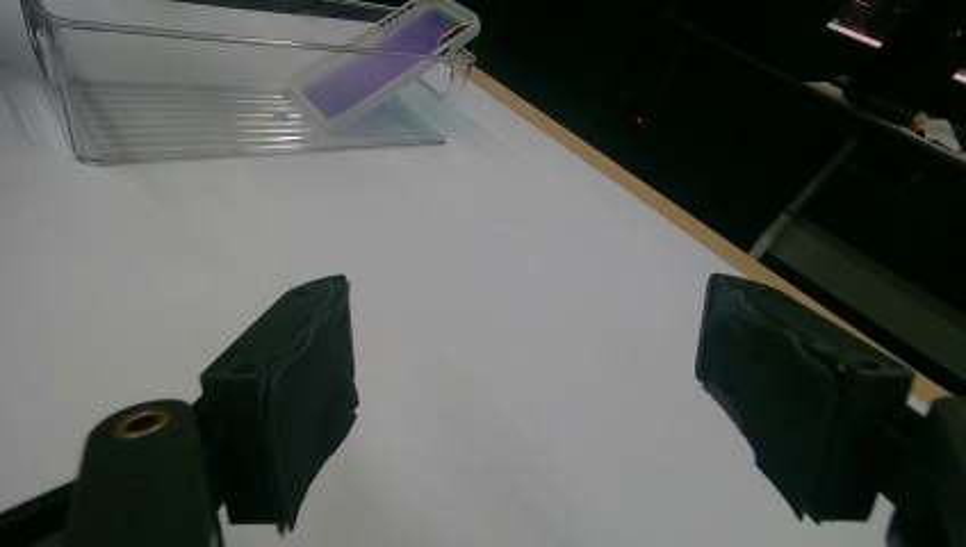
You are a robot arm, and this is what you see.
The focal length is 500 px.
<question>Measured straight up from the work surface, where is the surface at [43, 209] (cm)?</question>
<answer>It's 0.0 centimetres up.</answer>
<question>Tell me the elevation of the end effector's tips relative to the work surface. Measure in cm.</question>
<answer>I'd estimate 10.5 centimetres.</answer>
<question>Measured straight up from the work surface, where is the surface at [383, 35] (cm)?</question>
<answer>It's 5.4 centimetres up.</answer>
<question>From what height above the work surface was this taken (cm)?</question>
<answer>It's 17.5 centimetres up.</answer>
